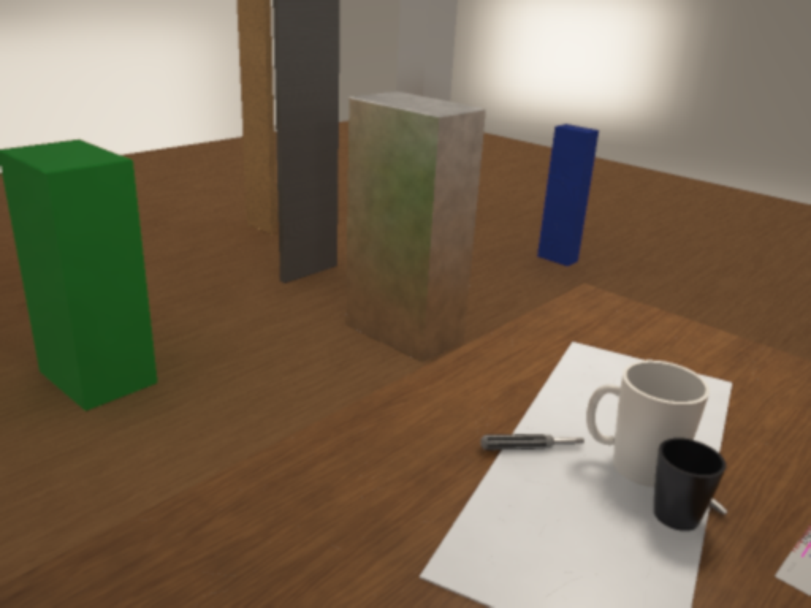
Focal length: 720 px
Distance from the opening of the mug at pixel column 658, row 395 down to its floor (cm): 10.2 cm
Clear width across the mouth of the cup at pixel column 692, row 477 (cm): 5.4 cm
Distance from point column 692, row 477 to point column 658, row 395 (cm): 13.9 cm
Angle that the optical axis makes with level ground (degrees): 25 deg
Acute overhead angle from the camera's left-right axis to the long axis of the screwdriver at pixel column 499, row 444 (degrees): 6 deg
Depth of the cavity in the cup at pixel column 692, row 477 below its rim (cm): 6.7 cm
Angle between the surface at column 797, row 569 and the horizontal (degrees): 0 deg
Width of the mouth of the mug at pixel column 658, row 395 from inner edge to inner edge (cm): 7.7 cm
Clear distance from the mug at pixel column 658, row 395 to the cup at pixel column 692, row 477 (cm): 0.5 cm
